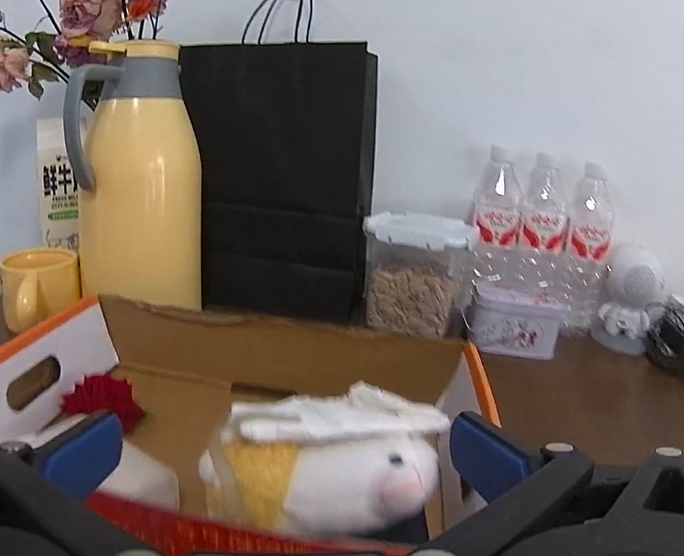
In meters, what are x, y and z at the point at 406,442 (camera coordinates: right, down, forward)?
(0.033, 0.081, 0.240)

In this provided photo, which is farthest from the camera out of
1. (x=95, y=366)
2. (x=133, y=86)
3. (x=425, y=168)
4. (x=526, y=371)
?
(x=425, y=168)

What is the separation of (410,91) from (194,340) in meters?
0.43

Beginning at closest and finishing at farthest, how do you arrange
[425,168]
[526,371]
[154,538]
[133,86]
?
[154,538], [133,86], [526,371], [425,168]

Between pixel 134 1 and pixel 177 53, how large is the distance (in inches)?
3.02

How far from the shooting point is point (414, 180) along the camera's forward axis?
664 millimetres

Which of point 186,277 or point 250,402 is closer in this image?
point 250,402

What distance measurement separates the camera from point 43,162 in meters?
0.55

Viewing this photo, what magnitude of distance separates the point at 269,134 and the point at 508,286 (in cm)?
33.7

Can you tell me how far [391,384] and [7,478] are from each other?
1.184 feet

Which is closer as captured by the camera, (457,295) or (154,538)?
(154,538)

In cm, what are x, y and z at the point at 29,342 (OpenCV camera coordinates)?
(-23.1, 4.7, 32.1)

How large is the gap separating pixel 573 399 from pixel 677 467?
432mm

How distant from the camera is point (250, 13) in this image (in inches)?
25.18

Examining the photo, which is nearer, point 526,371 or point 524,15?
point 526,371

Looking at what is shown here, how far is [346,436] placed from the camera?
239mm

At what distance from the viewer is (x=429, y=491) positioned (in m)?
0.22

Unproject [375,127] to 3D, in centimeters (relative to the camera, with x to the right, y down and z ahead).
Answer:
(4.3, -18.1, 59.2)

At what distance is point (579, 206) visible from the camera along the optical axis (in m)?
0.59

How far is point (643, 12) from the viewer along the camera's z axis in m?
0.53

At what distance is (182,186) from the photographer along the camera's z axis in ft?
1.64

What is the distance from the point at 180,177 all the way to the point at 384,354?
0.904 ft

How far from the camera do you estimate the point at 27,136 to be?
29.90 inches
